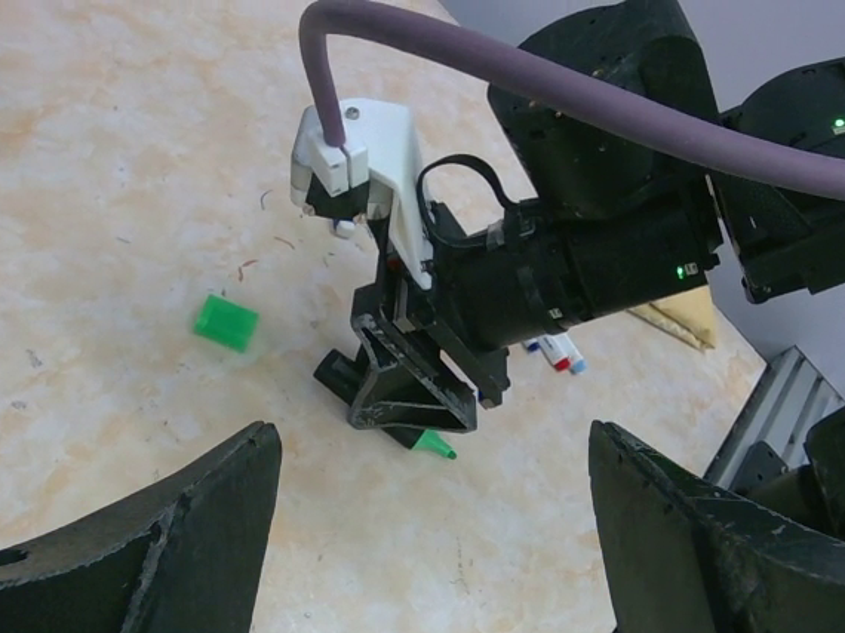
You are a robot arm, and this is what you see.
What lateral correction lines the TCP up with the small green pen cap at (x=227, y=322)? From here, 11.6 cm to the left.
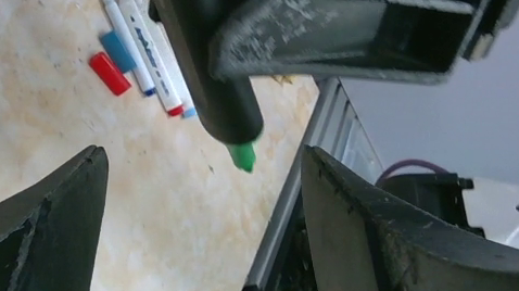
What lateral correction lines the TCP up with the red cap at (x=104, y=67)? From here, 6.5 cm to the left.
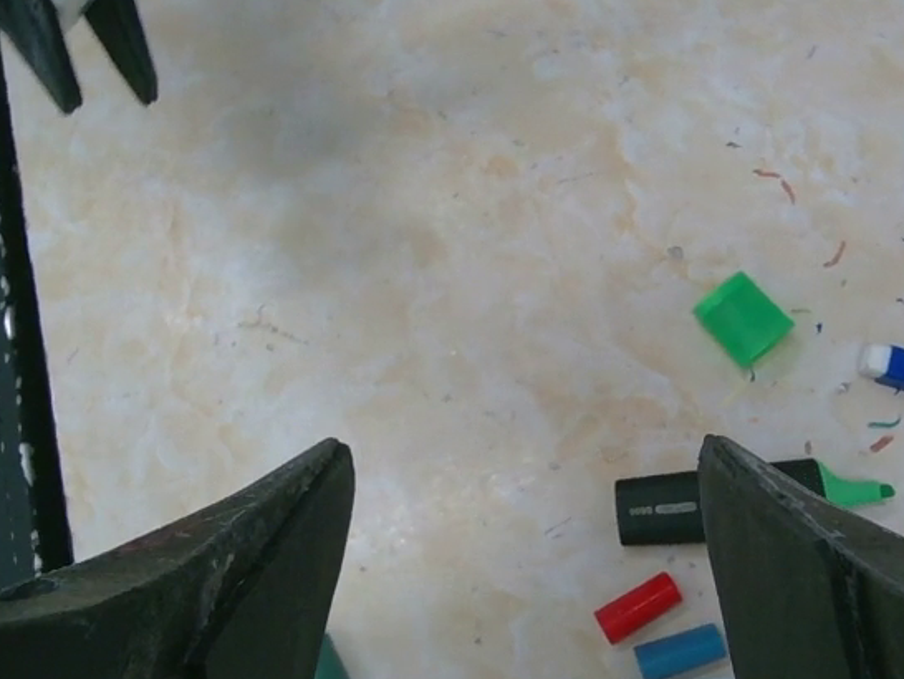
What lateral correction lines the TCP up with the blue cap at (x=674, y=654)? From here, 4.9 cm to the right.
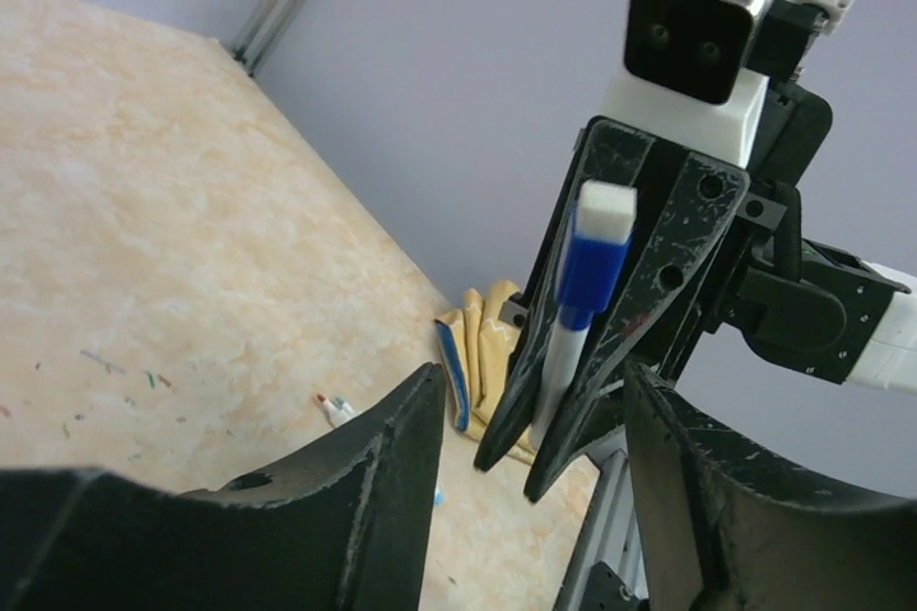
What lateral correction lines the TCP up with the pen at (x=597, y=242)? From here, 1.6 cm to the right.
